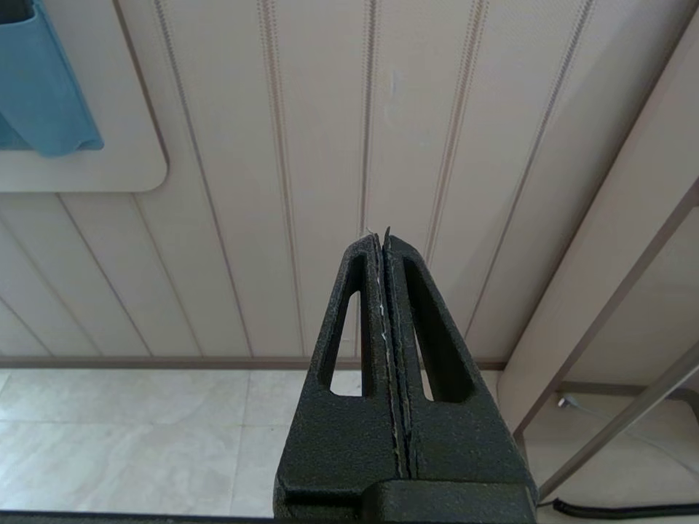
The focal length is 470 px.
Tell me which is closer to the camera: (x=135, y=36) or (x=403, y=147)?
(x=135, y=36)

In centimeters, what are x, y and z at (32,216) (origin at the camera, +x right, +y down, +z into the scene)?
(-49.5, -7.1, 72.4)

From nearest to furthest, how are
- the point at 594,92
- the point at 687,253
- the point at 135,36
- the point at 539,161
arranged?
the point at 135,36 → the point at 594,92 → the point at 539,161 → the point at 687,253

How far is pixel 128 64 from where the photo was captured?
532mm

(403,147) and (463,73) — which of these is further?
(403,147)

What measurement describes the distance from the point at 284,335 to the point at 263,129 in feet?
1.64

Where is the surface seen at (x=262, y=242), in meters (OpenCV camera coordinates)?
(-0.144, -0.032, 0.782)

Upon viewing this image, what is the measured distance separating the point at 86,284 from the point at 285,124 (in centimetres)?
51.0

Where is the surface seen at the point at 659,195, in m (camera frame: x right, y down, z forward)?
(0.346, -0.075, 0.536)

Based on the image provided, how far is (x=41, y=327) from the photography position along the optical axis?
95.6cm

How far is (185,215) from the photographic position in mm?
730

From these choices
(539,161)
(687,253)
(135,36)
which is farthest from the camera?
(687,253)

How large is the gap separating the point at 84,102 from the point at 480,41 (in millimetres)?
472

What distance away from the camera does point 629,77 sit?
22.75 inches

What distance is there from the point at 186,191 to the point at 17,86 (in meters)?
0.24

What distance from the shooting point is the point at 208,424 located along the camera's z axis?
99.4 centimetres

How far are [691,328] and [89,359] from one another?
1258mm

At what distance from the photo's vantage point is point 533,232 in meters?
0.78

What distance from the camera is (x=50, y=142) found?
1.860 ft

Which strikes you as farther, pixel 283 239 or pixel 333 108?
pixel 283 239

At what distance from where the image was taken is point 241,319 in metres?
0.95

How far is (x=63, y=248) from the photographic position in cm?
77.9

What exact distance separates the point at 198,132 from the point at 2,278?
1.706ft
